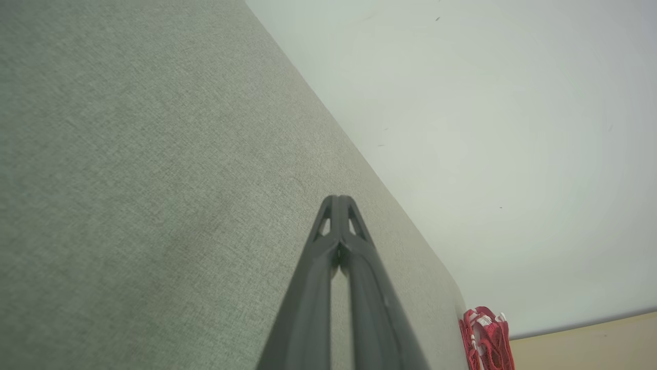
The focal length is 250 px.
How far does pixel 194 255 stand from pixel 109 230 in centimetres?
4.5

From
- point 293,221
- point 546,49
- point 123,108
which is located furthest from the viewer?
point 546,49

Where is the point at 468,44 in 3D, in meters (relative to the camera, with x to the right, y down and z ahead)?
(0.304, -0.329, 0.519)

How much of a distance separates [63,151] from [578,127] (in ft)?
3.016

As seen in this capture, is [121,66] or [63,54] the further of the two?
[121,66]

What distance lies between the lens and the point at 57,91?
0.402 ft

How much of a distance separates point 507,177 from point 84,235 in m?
0.866

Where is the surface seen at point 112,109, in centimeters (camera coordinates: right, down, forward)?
(-12.9, -5.2, 14.2)

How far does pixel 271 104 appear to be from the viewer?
275 millimetres

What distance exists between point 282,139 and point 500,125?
0.613 m

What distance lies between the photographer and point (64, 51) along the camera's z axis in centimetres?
13.2

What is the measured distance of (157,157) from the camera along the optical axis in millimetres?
153

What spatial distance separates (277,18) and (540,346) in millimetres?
1542

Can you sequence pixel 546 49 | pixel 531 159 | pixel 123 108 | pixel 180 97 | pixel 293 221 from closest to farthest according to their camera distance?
pixel 123 108, pixel 180 97, pixel 293 221, pixel 546 49, pixel 531 159

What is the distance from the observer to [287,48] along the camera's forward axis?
552 millimetres

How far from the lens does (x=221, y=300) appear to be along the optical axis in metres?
0.153

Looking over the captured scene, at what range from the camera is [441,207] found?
0.785 m

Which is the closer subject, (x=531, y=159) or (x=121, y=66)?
(x=121, y=66)

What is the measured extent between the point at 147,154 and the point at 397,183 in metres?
0.676

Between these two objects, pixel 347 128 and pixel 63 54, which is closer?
pixel 63 54

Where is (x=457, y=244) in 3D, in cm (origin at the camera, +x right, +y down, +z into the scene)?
(46.3, 17.5, 87.8)

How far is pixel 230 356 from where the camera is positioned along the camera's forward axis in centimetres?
14.4

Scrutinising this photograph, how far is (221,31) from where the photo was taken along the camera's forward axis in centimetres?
26.5
